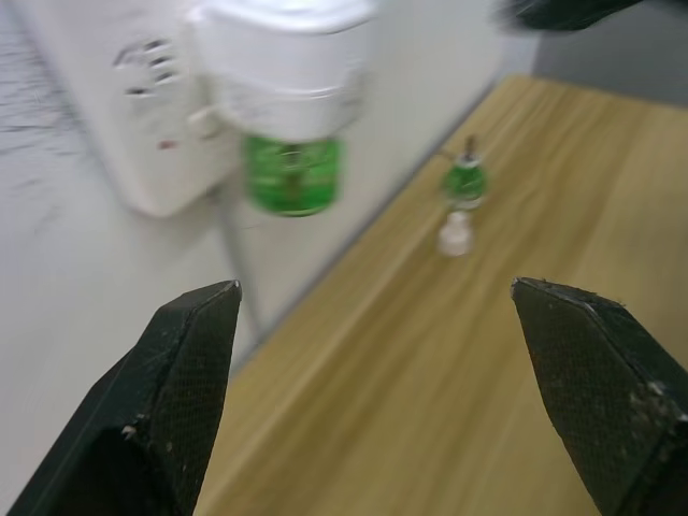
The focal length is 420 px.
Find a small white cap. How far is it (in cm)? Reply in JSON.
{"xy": [455, 235], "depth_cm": 42.4}
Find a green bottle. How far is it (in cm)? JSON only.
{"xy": [292, 176], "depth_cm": 18.4}
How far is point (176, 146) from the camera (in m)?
0.18
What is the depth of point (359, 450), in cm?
31.0
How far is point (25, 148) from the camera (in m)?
0.16
